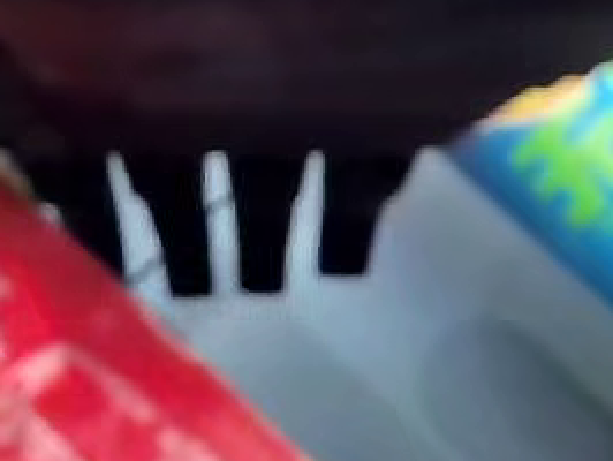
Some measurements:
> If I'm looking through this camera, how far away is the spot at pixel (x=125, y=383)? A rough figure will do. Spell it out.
Seventy-eight millimetres.
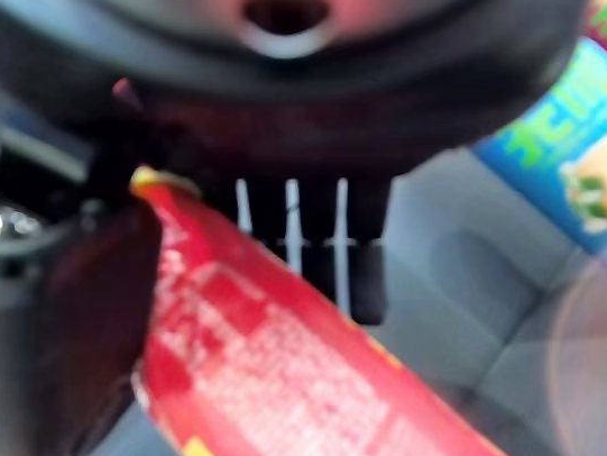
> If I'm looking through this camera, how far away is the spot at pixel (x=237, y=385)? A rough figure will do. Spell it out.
Seventy-eight millimetres.
